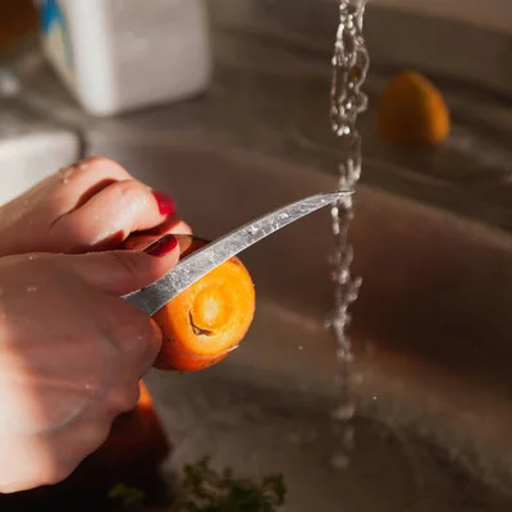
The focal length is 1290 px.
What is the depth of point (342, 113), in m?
0.657
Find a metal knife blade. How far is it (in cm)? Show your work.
Position in the image: (225, 252)
Edges: (133, 304), (351, 191)
Apparent size = sqrt((351 - 133)**2 + (304 - 191)**2) = 246 px
True size ~ 9.4 cm
Distance = focal length * true size / apparent size = 1290 * 9.4 / 246 = 49.3 cm
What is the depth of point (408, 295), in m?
0.632
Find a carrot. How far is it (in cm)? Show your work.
Position in the image: (204, 312)
Edges: (193, 370), (208, 242)
Apparent size = sqrt((208 - 193)**2 + (370 - 242)**2) = 129 px
True size ~ 5.1 cm
Distance = focal length * true size / apparent size = 1290 * 5.1 / 129 = 51.0 cm
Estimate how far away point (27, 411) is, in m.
0.463
